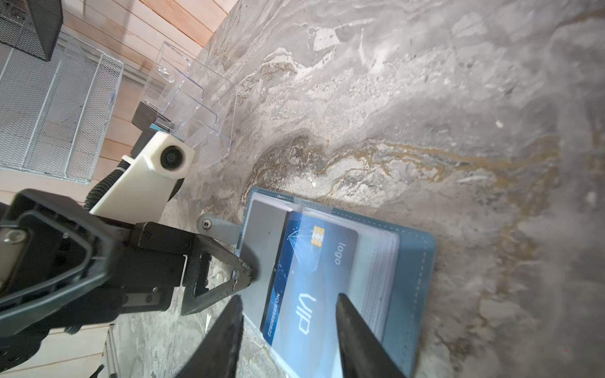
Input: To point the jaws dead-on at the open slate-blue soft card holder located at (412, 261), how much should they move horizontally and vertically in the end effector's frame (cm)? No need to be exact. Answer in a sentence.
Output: It needs 6 cm right and 1 cm up.
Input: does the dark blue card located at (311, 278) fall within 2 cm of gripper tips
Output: No.
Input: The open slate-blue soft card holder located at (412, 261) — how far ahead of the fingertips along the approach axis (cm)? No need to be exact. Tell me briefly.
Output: The open slate-blue soft card holder located at (412, 261): 1 cm.
